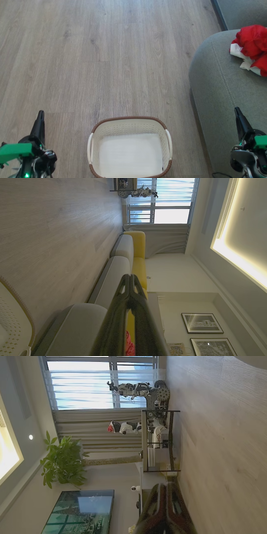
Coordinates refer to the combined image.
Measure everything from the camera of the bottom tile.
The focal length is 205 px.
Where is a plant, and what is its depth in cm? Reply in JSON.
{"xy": [63, 462], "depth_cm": 344.3}
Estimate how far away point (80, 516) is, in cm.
271.5
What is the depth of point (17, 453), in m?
3.28
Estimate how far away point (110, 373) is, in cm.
363.3
